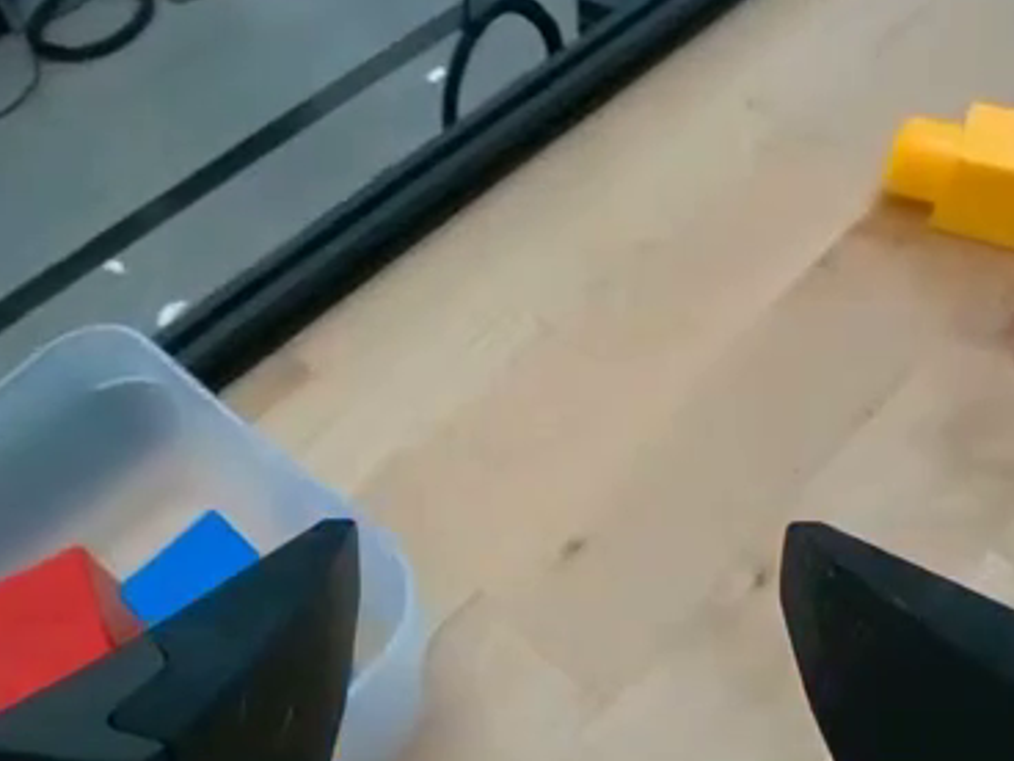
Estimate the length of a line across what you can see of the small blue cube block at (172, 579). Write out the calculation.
Actual size ≈ 3.0 cm
Edge pixels: (134, 609), (235, 533)
Size in the image = √((235 − 134)² + (609 − 533)²) = 126 px
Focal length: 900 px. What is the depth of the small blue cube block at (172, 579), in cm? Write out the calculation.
Depth = focal length × actual size ÷ size in the image = 900 × 3.0 ÷ 126 = 21.4 cm
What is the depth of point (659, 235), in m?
0.32
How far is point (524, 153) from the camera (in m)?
0.34
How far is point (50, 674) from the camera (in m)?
0.21
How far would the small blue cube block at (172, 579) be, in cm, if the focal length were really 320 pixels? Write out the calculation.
Depth = focal length × actual size ÷ size in the image = 320 × 3.0 ÷ 126 = 7.6 cm
